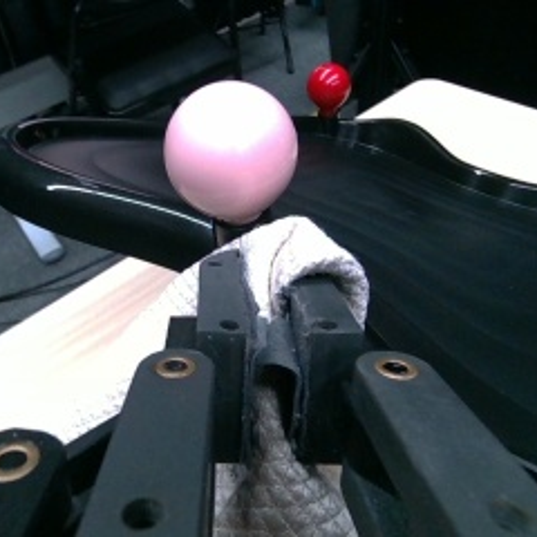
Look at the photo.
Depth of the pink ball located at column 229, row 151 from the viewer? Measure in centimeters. 9.9 cm
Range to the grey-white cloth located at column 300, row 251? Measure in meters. 0.101 m
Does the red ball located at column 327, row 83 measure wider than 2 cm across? yes
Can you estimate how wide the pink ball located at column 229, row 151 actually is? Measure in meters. 0.029 m
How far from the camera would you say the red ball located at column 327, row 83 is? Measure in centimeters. 34.6 cm
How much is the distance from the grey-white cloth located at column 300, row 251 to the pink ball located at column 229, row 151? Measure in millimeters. 25 mm
